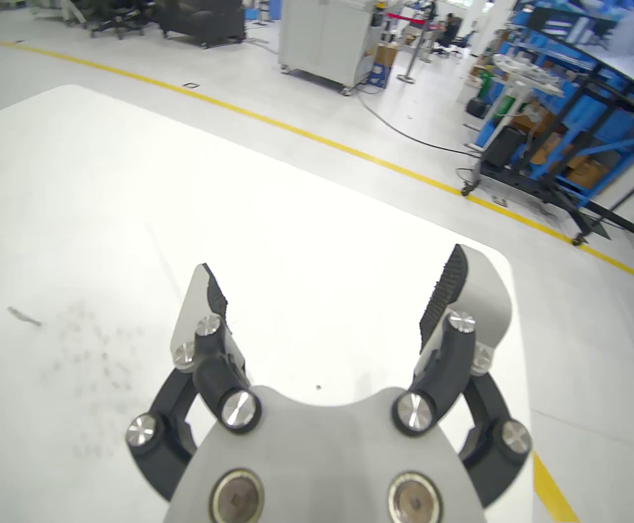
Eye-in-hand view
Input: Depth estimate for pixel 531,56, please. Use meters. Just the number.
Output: 3.57
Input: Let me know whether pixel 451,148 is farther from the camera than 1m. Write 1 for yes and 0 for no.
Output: 1
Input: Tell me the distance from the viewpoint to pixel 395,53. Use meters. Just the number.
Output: 3.02
